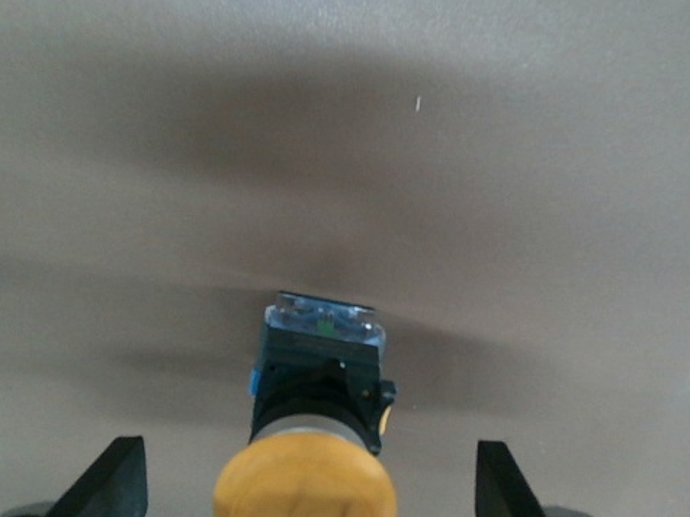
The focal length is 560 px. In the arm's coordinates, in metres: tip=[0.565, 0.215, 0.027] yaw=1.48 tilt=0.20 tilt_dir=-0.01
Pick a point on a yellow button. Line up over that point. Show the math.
Yellow button: at (302, 498)
Where the gripper would land: (316, 455)
Offset right in the picture ≈ 0.000 m
Offset up in the picture ≈ 0.025 m, ignoring height (the point only appears below the landing spot because of the viewpoint)
Picture right, in the arm's axes = (cos(yaw), sin(yaw)) = (cos(1.48), sin(1.48)) = (0.091, 0.996)
Picture up, in the arm's axes = (-sin(yaw), cos(yaw)) = (-0.996, 0.091)
Move = offset right × picture right + offset up × picture up = 0.000 × (0.091, 0.996) + 0.025 × (-0.996, 0.091) = (-0.025, 0.002) m
New position = tip + move = (0.565, 0.215) + (-0.025, 0.002) = (0.540, 0.217) m
Distance to move = √((-0.025)² + 0.002²) = 0.025 m
Lined up to begin with (within 0.02 m)? 0.025 ≥ 0.02, so no
